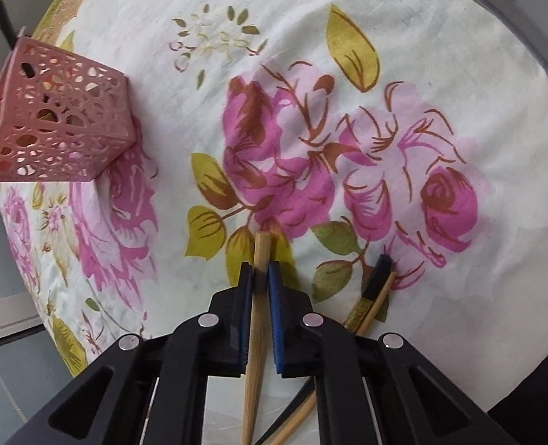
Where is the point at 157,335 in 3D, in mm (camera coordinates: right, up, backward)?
(-84, -85, -163)

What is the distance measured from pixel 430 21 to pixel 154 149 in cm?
18.2

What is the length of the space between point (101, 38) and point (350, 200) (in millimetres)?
268

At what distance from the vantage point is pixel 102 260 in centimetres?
17.5

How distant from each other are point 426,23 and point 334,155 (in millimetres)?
94

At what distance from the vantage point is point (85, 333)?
0.20 meters

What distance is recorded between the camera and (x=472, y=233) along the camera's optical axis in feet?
0.31

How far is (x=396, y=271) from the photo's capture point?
110 mm

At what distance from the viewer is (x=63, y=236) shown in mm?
196

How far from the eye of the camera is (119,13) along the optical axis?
0.491ft

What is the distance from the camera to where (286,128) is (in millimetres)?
118

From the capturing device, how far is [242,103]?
0.405 ft

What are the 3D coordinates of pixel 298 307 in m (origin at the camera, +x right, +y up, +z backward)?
(0.009, -0.031, -0.091)

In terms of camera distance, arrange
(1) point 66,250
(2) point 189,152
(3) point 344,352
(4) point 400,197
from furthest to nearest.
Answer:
(1) point 66,250 → (2) point 189,152 → (4) point 400,197 → (3) point 344,352

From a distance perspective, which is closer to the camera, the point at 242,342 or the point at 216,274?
the point at 242,342

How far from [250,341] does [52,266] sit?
0.841 ft

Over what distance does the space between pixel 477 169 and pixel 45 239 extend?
1.273ft

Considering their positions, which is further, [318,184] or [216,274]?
[216,274]

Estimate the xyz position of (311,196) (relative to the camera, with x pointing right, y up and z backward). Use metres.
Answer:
(0.018, 0.012, -0.120)

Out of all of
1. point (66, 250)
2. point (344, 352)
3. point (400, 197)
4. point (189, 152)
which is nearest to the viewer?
point (344, 352)

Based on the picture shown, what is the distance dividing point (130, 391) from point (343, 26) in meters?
0.17

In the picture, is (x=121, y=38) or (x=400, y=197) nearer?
(x=400, y=197)

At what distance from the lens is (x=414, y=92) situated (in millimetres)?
97
